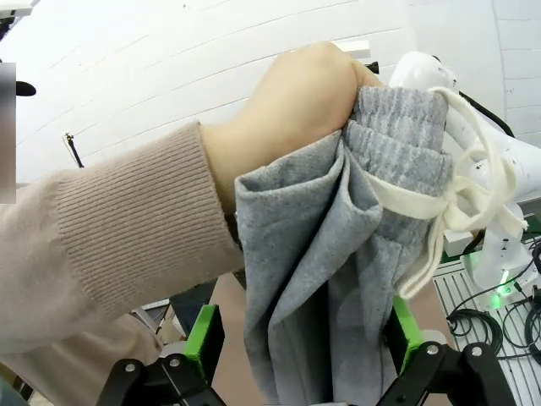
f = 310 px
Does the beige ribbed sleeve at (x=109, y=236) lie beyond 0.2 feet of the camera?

yes

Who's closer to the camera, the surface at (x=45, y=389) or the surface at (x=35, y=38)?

surface at (x=45, y=389)

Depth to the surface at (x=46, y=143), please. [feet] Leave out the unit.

6.6

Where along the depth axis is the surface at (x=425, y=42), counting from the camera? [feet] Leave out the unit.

4.6

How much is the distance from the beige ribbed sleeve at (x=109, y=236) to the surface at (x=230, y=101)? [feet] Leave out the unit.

5.8

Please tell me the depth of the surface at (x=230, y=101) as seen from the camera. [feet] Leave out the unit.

5.8

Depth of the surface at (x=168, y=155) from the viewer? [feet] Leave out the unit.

0.4

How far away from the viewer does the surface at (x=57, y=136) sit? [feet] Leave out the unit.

6.5

